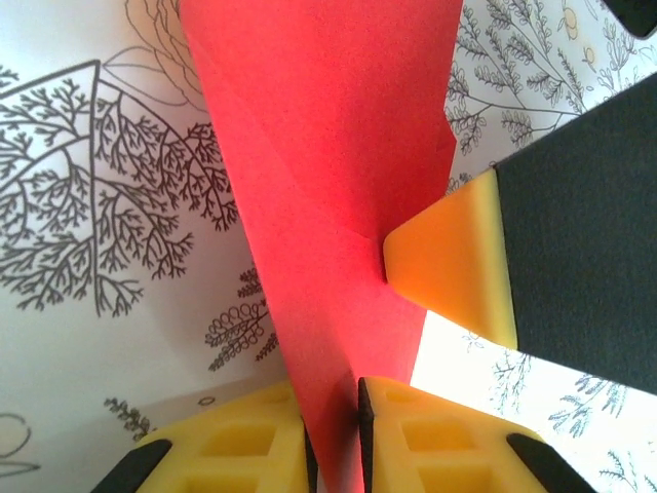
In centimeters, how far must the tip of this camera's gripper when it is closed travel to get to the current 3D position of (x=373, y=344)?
1.6

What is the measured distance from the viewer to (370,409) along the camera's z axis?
7.5cm

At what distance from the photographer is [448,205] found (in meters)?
0.084

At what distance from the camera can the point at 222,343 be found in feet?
0.282

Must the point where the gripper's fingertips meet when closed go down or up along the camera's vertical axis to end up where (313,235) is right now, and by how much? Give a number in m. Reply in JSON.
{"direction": "up", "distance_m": 0.037}

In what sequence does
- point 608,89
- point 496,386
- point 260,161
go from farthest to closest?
point 608,89, point 496,386, point 260,161

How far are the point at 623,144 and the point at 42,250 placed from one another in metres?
0.100

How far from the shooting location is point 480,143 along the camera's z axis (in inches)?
5.37

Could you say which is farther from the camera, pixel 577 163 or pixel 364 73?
pixel 364 73

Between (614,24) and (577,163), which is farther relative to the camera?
(614,24)

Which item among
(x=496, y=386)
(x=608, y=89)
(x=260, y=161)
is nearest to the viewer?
(x=260, y=161)

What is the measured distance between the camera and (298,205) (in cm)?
9.2

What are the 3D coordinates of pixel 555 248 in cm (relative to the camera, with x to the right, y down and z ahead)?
(4.0, 0.0, 7.1)

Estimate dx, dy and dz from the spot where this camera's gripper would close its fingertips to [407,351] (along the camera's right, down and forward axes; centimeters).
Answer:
(1.9, -0.5, 1.8)

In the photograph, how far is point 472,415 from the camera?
7.0 cm

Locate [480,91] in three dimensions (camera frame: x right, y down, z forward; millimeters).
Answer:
(52, -54, 138)

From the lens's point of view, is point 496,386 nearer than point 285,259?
No

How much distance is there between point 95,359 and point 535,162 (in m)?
0.088

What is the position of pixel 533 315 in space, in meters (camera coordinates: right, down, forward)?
(0.037, 0.013, 0.074)

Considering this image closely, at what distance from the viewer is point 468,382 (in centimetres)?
12.7

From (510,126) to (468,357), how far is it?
0.278 feet

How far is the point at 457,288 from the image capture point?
3.32 inches

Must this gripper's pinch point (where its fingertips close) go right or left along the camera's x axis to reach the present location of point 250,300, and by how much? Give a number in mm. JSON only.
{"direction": "left", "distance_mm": 20}

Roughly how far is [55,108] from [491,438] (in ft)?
0.308

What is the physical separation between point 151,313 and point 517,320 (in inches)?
2.80

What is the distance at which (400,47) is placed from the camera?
0.113 metres

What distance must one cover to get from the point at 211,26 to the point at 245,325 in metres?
0.065
